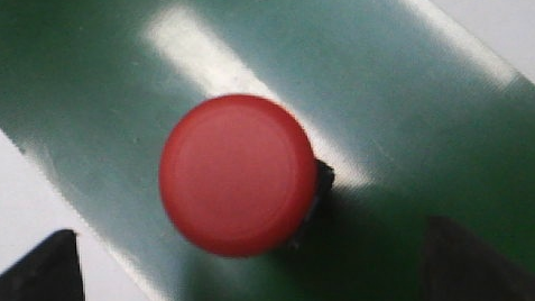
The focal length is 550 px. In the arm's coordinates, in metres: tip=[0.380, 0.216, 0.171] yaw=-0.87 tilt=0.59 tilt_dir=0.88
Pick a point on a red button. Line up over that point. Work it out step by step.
Red button: pixel (239, 167)
Going straight down, the gripper lands at: (268, 263)
Gap right in the image ≈ -0.006 m
Gap up in the image ≈ 0.022 m
Image right, in the arm's axes = (cos(yaw), sin(yaw)) = (cos(-0.87), sin(-0.87)) = (0.645, -0.764)
Image up, in the arm's axes = (-sin(yaw), cos(yaw)) = (0.764, 0.645)
Move = gap right * image right + gap up * image up = -0.006 * (0.645, -0.764) + 0.022 * (0.764, 0.645) = (0.013, 0.019) m
New position = tip + move = (0.380, 0.216) + (0.013, 0.019) = (0.393, 0.235) m
Distance to move = sqrt(0.013^2 + 0.019^2) = 0.023 m
Lined up to begin with (within 0.02 m)? 0.023 >= 0.02, so no
